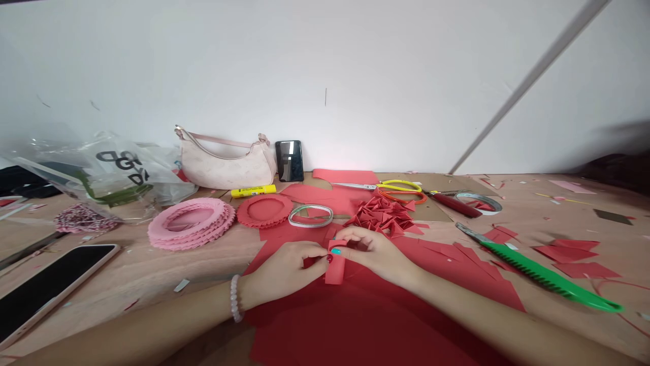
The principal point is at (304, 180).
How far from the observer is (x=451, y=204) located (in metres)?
0.370

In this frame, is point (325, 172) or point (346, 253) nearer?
point (346, 253)

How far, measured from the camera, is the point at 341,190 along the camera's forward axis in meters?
0.434

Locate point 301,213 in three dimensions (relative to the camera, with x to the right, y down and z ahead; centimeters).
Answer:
(-0.8, 9.9, 36.5)

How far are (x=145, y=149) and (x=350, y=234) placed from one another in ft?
1.602

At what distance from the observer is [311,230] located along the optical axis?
12.54 inches

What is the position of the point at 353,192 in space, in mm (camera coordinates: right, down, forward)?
(127, 40, 422)

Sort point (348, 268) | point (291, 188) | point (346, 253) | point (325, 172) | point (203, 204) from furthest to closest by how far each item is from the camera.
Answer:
point (325, 172) → point (291, 188) → point (203, 204) → point (348, 268) → point (346, 253)

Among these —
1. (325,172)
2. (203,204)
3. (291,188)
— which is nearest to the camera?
(203,204)

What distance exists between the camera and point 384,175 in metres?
0.508

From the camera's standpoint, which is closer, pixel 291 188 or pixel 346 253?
pixel 346 253

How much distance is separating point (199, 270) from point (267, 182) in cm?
26.9

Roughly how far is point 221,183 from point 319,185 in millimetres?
274

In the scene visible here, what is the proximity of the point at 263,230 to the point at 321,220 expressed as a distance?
123 mm

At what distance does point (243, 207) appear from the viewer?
14.76 inches

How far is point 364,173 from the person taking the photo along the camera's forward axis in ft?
1.741

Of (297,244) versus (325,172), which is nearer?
(297,244)

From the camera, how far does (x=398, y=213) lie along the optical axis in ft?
1.136

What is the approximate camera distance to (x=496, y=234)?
1.002ft

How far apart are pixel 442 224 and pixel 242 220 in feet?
1.359

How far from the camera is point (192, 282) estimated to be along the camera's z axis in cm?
23.7

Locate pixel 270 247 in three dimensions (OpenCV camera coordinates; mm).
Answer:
(-63, 157, 287)

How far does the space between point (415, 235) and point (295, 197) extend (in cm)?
27.5
